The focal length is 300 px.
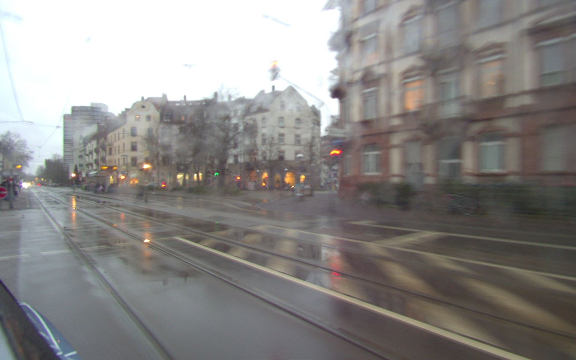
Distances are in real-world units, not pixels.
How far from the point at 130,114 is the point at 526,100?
73.7m

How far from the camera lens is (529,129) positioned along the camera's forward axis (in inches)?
552

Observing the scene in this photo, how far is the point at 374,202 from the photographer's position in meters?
17.3

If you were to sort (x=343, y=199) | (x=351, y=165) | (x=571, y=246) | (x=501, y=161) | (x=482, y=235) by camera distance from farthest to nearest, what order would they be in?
1. (x=351, y=165)
2. (x=343, y=199)
3. (x=501, y=161)
4. (x=482, y=235)
5. (x=571, y=246)

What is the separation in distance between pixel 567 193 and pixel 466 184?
10.0 feet

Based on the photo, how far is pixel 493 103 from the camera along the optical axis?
600 inches

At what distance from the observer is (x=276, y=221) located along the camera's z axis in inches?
413

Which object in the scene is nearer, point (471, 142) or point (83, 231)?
point (83, 231)

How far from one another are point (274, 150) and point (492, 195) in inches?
1967

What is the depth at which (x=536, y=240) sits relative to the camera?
413 inches

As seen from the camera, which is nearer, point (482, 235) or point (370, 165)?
point (482, 235)

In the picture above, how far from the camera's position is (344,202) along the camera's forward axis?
61.2ft

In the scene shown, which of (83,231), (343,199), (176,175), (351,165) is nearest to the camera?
(83,231)

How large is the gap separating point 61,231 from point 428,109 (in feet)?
57.5

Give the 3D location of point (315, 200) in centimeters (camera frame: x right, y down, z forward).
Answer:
(224, 149, 2104)

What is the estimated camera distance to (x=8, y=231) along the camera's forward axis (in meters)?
8.79

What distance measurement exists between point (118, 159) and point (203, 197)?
56.9 m

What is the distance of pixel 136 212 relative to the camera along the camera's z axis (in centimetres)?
1479

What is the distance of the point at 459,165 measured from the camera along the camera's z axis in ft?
54.8

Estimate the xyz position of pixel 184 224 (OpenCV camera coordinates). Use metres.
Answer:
(-3.37, 1.52, 10.21)

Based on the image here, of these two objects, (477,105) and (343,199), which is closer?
(477,105)

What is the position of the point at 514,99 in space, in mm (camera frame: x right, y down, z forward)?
(11252, -3787, 14603)

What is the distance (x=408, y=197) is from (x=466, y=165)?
408 centimetres
